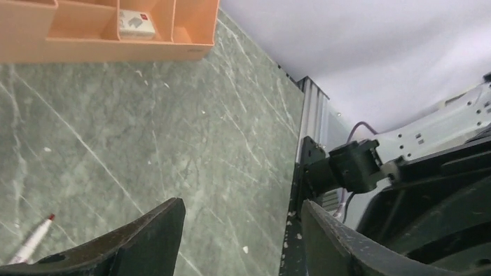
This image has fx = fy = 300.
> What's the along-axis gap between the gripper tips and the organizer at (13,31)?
Something like 18.3cm.
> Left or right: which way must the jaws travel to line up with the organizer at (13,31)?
For the organizer at (13,31), it's left.
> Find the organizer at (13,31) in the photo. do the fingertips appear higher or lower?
The fingertips are lower in the photo.
